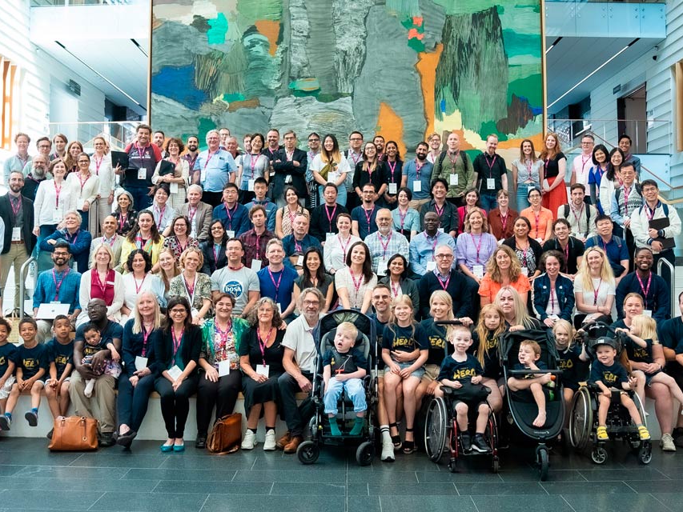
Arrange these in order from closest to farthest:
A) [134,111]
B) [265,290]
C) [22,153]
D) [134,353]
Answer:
[134,353]
[265,290]
[22,153]
[134,111]

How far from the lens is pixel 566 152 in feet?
44.1

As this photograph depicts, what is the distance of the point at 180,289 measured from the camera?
22.0 feet

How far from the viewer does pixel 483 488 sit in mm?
4679

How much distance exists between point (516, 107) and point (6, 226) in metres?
8.27

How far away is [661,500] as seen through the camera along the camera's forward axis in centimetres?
438

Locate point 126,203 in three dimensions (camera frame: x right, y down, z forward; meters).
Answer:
(-2.62, -0.64, 8.12)

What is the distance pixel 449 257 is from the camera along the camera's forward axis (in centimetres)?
683

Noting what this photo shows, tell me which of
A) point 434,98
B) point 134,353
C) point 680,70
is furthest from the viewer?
point 680,70

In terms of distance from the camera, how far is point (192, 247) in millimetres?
6911

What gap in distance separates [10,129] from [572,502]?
13483mm

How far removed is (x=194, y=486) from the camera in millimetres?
4634

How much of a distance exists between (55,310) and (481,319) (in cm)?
412

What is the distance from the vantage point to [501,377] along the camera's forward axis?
571cm

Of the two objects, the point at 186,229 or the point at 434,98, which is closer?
the point at 186,229

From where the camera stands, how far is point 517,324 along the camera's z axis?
19.1ft

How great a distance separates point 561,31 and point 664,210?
7.75 m

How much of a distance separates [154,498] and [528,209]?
19.2ft

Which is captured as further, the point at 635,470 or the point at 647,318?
the point at 647,318

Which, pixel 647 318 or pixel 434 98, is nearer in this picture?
pixel 647 318

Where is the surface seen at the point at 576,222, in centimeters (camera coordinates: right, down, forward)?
(296, -43, 850)

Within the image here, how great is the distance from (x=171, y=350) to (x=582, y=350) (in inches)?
141

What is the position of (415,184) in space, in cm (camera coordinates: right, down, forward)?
(103, -99, 931)
